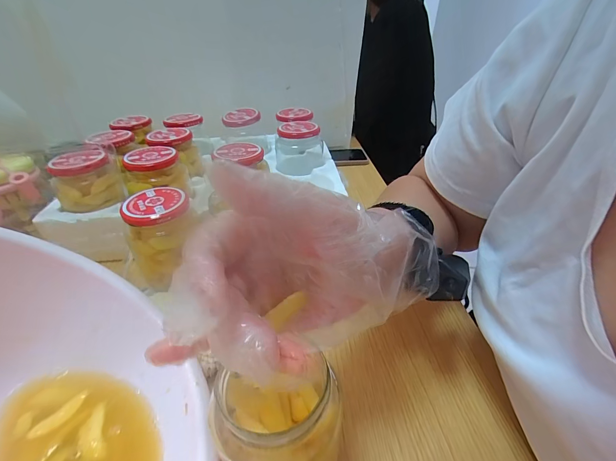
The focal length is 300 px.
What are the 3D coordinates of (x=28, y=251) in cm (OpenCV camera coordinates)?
(-21.8, 1.7, 23.7)

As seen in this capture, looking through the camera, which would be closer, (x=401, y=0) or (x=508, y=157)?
(x=508, y=157)

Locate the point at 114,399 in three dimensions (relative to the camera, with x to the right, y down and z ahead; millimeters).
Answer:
(-156, 136, 245)

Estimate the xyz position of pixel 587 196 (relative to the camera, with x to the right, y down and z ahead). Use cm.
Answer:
(15.7, -1.9, 17.1)

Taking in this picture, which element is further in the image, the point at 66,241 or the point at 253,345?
the point at 66,241

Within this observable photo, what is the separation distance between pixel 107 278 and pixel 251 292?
16.9 centimetres

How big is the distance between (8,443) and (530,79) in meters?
0.44

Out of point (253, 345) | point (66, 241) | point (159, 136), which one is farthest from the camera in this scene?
point (159, 136)

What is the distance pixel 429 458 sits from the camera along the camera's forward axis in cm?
24.2

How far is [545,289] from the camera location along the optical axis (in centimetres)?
20.5

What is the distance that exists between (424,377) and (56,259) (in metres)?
0.34

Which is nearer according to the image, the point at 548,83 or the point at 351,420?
the point at 548,83

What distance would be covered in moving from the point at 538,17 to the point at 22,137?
0.74 meters

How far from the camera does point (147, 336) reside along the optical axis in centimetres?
25.2

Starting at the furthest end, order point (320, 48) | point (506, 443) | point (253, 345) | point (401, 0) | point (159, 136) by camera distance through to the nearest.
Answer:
point (401, 0) → point (320, 48) → point (159, 136) → point (506, 443) → point (253, 345)

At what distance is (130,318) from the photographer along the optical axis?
10.19 inches

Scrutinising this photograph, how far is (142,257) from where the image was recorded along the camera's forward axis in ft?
1.12

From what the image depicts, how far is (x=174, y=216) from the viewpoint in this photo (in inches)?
12.88

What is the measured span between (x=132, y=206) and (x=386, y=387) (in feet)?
1.06

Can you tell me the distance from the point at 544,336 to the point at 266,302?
0.19 metres

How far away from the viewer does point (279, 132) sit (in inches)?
19.64

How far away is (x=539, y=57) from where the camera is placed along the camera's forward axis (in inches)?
7.67

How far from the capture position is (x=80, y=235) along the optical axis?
39.6 centimetres
